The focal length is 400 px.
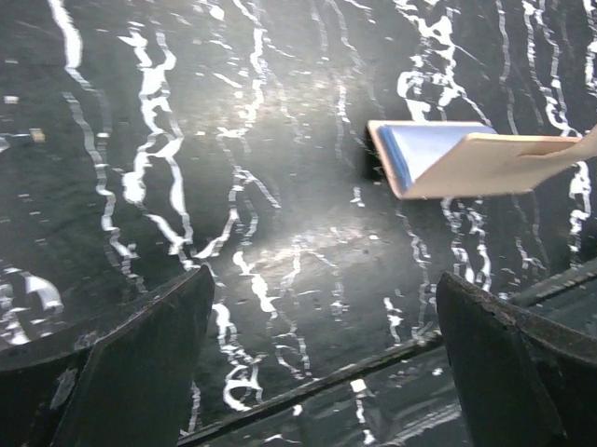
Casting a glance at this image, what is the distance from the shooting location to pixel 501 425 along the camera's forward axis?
0.291ft

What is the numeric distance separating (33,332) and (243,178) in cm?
17.1

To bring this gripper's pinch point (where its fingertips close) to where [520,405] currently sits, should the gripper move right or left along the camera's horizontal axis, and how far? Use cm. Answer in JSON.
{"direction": "right", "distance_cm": 3.7}

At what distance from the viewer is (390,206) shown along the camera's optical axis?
0.320 m

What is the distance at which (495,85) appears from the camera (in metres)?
0.330

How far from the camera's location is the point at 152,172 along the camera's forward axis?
0.916 ft

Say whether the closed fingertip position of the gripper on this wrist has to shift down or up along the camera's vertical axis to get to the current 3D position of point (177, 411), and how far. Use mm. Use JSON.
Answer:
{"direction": "down", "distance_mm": 35}

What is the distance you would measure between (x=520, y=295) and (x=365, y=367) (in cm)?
16.2

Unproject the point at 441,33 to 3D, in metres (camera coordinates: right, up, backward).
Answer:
(0.115, 0.152, -0.314)

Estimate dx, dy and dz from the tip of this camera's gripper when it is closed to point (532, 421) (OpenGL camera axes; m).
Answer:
(0.037, -0.020, 0.074)

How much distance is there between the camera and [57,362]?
68mm

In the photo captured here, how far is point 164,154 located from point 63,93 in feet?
0.226

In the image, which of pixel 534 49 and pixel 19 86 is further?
pixel 534 49

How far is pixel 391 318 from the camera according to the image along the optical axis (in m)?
0.331

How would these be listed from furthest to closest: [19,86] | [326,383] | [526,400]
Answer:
1. [326,383]
2. [19,86]
3. [526,400]

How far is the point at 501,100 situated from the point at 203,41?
24.4cm

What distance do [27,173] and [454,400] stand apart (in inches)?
14.92

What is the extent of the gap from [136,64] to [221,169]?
0.086 m

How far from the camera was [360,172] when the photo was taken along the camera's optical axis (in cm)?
31.1

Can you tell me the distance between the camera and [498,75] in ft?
1.081

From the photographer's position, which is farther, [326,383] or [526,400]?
[326,383]

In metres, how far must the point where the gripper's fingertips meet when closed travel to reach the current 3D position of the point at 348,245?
0.170

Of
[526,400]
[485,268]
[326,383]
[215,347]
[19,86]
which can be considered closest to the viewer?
[526,400]

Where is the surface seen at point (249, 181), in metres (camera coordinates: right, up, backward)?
(-0.034, 0.030, -0.294)

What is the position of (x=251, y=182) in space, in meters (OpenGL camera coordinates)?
(-0.033, 0.029, -0.294)

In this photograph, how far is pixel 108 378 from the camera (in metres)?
0.082
